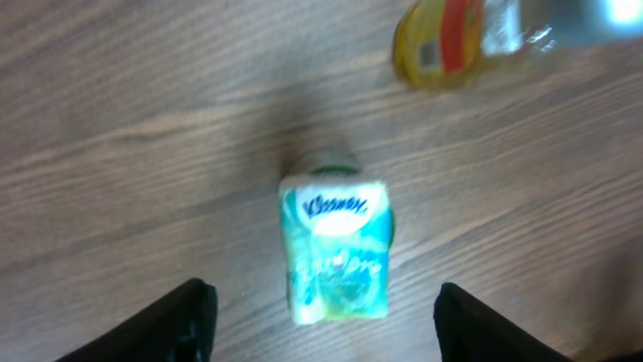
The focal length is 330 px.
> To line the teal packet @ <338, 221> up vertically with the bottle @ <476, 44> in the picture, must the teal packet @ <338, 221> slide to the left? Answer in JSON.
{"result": "no"}
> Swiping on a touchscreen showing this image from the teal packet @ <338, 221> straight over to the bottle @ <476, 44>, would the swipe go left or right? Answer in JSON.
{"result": "right"}
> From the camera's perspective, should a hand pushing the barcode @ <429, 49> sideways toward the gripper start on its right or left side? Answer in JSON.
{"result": "right"}
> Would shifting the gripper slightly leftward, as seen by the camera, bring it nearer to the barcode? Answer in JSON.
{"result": "no"}
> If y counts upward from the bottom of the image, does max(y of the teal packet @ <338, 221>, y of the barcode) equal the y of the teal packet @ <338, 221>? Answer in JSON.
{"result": "no"}
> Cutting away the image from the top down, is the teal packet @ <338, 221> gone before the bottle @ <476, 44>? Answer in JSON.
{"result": "no"}
